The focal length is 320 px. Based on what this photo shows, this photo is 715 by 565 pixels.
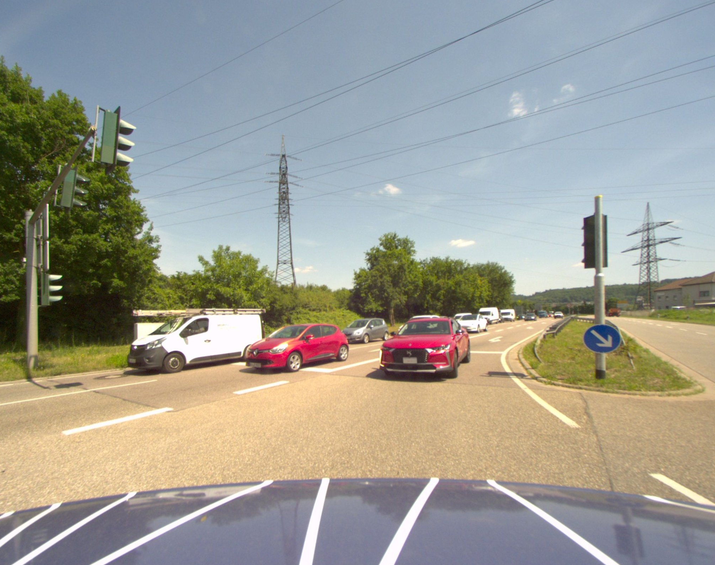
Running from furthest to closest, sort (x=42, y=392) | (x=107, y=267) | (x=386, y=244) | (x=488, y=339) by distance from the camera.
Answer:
(x=386, y=244)
(x=488, y=339)
(x=107, y=267)
(x=42, y=392)

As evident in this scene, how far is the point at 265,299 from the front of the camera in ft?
95.0

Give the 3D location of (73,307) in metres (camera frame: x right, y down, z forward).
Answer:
(-19.76, 1.65, 20.42)

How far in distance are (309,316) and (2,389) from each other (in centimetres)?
2886

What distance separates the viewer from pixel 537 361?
10.3 meters

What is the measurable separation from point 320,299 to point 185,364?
34.5 m

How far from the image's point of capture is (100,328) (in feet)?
65.3

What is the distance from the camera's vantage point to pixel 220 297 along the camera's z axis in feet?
87.0

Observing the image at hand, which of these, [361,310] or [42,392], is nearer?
[42,392]

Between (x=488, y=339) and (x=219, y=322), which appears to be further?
(x=488, y=339)

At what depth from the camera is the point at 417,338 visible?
8.84 metres

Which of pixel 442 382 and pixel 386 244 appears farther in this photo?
pixel 386 244

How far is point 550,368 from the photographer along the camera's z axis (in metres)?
8.80

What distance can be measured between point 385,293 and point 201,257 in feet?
59.6

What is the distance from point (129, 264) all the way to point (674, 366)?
77.0 ft

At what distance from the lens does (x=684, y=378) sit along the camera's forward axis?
26.4ft

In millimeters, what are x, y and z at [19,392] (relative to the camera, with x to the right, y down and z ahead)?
(-9477, 3024, 7824)

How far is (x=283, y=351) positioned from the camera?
9203mm

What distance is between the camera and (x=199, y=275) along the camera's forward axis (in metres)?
25.7

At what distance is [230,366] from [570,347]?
13.3 m

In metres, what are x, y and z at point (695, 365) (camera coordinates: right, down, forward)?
(9.82, 2.49, 10.28)

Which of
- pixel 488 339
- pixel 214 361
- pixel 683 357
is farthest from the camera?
pixel 488 339

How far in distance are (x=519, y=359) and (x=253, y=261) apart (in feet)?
74.1
